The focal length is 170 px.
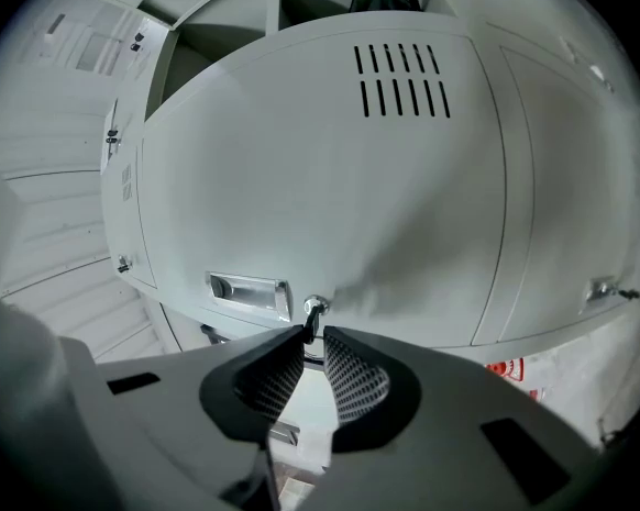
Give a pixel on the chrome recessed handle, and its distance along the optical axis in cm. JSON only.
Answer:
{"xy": [249, 291], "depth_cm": 15.4}

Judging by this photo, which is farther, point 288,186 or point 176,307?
point 176,307

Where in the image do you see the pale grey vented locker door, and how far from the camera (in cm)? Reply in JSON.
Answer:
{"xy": [320, 192], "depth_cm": 11.1}

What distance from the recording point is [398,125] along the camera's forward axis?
85mm

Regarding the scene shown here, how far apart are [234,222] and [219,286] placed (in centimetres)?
7.9

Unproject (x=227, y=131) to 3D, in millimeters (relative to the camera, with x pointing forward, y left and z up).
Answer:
(114, 83, 111)

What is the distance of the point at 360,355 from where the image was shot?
0.069 metres

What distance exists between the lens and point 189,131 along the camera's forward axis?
0.123m

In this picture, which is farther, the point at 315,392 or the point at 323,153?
the point at 315,392

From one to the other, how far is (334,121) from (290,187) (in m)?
0.056

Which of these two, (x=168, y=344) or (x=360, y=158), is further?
(x=168, y=344)

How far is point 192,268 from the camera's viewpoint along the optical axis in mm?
172

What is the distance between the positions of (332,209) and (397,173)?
0.049m

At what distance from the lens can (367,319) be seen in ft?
0.421

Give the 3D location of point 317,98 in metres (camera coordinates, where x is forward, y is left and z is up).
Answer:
(0.091, 0.001, 0.112)

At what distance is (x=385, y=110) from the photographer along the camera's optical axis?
84 millimetres

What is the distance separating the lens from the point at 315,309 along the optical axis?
135 mm

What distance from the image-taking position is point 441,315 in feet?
0.366

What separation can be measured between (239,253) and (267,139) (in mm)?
102
